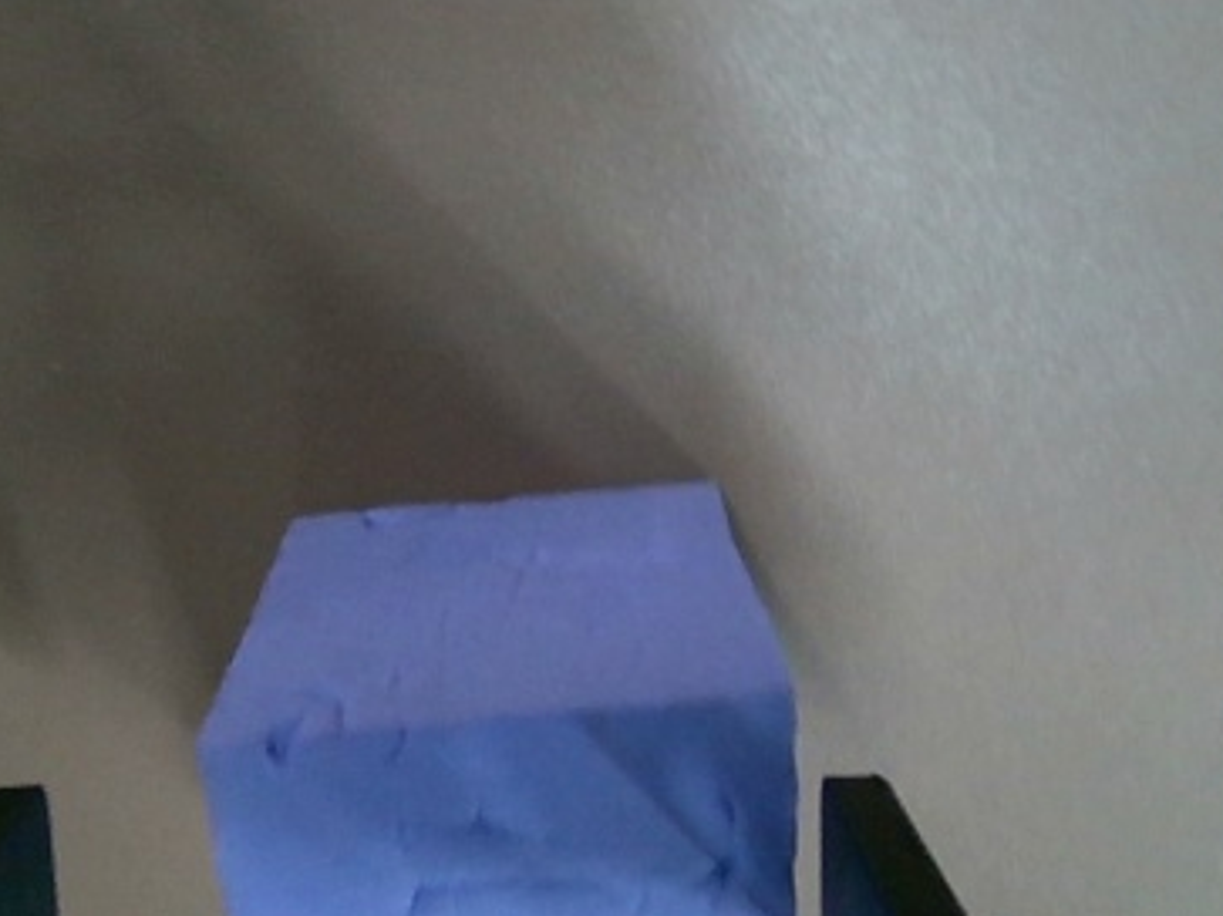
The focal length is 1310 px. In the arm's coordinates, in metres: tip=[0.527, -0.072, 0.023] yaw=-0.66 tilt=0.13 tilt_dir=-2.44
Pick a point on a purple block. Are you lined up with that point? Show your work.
Purple block: at (500, 735)
Spot straight below the gripper: (440, 796)
Error right in the picture ≈ 0.009 m
Error up in the picture ≈ 0.028 m
Picture right, in the arm's axes = (cos(yaw), sin(yaw)) = (cos(-0.66), sin(-0.66)) = (0.790, -0.613)
Picture up, in the arm's axes = (-sin(yaw), cos(yaw)) = (0.613, 0.790)
Move = error right * picture right + error up * picture up = 0.009 * (0.790, -0.613) + 0.028 * (0.613, 0.790) = (0.024, 0.017) m
New position = tip + move = (0.527, -0.072) + (0.024, 0.017) = (0.551, -0.055) m
Length of the move = sqrt(0.024^2 + 0.017^2) = 0.029 m
Lined up (within 0.02 m)? 0.029 >= 0.02, so no
